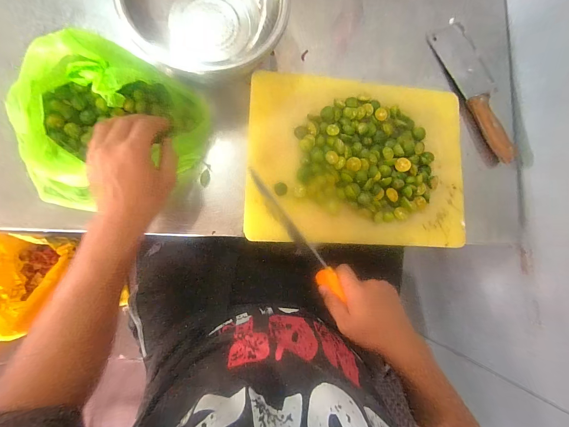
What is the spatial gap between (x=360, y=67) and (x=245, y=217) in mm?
376

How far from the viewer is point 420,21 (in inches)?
21.43

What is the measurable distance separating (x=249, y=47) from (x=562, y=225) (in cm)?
60.5

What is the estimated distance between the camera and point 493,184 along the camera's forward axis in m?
0.547

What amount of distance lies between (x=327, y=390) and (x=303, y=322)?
0.450ft

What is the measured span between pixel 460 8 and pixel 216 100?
0.560 meters

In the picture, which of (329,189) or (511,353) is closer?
(329,189)

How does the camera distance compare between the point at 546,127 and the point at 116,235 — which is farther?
the point at 546,127

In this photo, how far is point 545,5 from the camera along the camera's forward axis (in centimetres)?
53.1

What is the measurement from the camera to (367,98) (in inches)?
19.39

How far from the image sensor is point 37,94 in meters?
0.373

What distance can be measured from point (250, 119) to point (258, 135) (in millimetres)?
32

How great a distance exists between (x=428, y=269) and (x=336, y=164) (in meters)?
0.551

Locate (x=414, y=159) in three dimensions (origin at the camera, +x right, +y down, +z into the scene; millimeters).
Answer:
(229, -96, 482)

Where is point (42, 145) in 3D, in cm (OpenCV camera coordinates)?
(-34.0, -9.5, 38.6)

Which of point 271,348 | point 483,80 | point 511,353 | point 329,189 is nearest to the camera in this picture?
point 271,348

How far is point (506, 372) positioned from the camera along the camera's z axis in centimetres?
60.6

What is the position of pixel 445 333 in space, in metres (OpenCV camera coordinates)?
(0.451, 0.337, 0.765)

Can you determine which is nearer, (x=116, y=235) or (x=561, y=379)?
(x=116, y=235)

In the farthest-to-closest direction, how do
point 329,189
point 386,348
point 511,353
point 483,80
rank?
point 511,353
point 483,80
point 329,189
point 386,348

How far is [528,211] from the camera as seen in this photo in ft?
1.740

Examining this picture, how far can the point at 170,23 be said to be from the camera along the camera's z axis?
0.451m

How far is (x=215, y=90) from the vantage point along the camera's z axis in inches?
18.98
